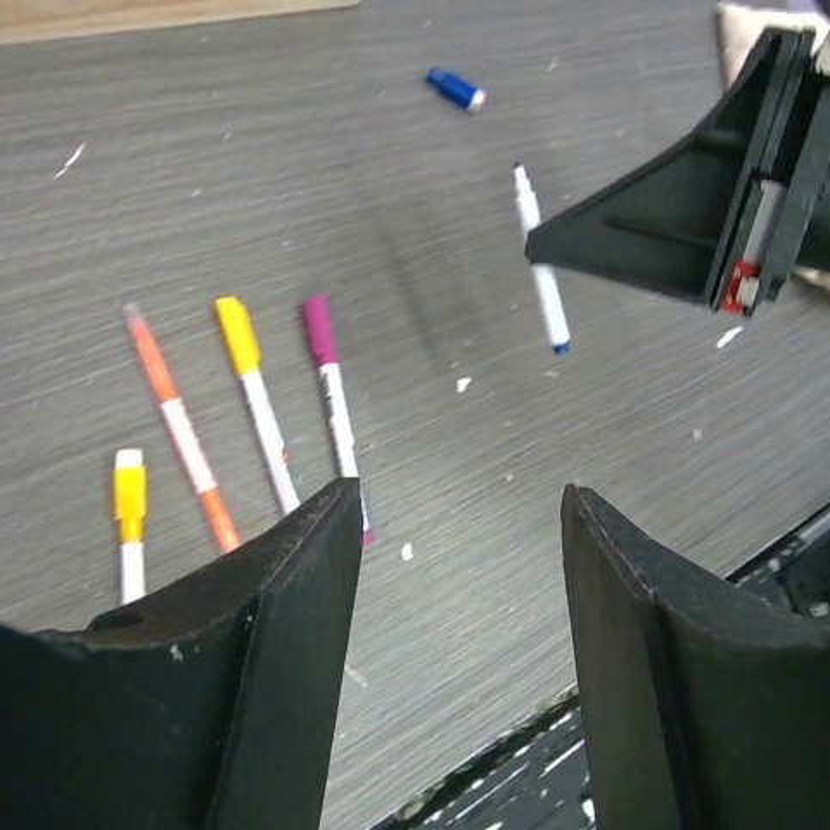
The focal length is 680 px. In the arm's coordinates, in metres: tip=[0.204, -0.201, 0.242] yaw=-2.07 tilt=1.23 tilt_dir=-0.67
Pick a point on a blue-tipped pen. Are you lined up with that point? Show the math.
Blue-tipped pen: pixel (459, 90)
Spot straight below the gripper: (273, 571)
Offset right in the image: about 0.085 m
Offset up in the image: about 0.315 m
Image right, in the arm's axes = (cos(yaw), sin(yaw)) = (cos(-2.07), sin(-2.07)) = (-0.479, -0.878)
Image up, in the arm's axes = (-sin(yaw), cos(yaw)) = (0.878, -0.479)
Move = offset right * image right + offset up * image up = 0.085 * (-0.479, -0.878) + 0.315 * (0.878, -0.479) = (0.236, -0.226) m
Goal = tip + move = (0.204, -0.201) + (0.236, -0.226) = (0.440, -0.427) m
Distance to move = sqrt(0.236^2 + (-0.226)^2) = 0.327 m
Lined up (within 0.02 m)? 0.327 >= 0.02, so no
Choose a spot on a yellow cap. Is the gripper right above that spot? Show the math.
Yellow cap: pixel (232, 312)
Spot straight below the gripper: (273, 571)
Offset right in the image: about -0.037 m
Offset up in the image: about 0.130 m
Image right, in the arm's axes = (cos(yaw), sin(yaw)) = (cos(-2.07), sin(-2.07)) = (-0.479, -0.878)
Image up, in the arm's axes = (-sin(yaw), cos(yaw)) = (0.878, -0.479)
Move = offset right * image right + offset up * image up = -0.037 * (-0.479, -0.878) + 0.130 * (0.878, -0.479) = (0.132, -0.030) m
Goal = tip + move = (0.204, -0.201) + (0.132, -0.030) = (0.336, -0.231) m
Distance to move = sqrt(0.132^2 + (-0.030)^2) = 0.135 m
Lined up (within 0.02 m)? 0.135 >= 0.02, so no
